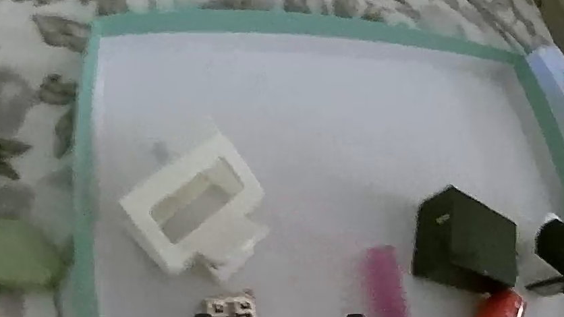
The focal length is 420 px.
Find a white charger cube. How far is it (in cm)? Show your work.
Position in the image: (189, 212)
Edges: (149, 255), (256, 179)
Span in pixels = √((256 − 149)² + (255 − 179)²) = 131 px
Real span ≈ 5.3 cm
Distance from the camera = focal length × real span ÷ span in pixels = 420 × 5.3 ÷ 131 = 17.0 cm
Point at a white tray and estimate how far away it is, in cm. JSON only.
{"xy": [350, 123], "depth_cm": 22.3}
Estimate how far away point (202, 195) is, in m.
0.16
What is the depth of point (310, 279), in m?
0.19
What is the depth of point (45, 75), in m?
0.19
